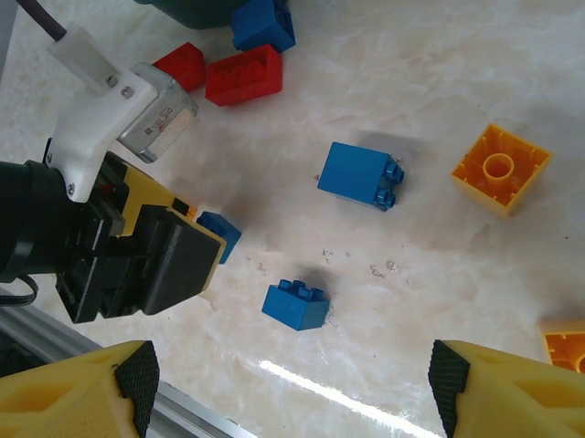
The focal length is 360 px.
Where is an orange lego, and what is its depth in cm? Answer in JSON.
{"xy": [496, 173], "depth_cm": 17.9}
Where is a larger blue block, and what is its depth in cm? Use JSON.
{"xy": [358, 173], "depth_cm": 21.7}
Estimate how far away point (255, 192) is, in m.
0.293
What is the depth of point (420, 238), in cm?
22.5
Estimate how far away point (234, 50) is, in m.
0.326
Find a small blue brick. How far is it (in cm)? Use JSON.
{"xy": [302, 307], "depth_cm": 22.3}
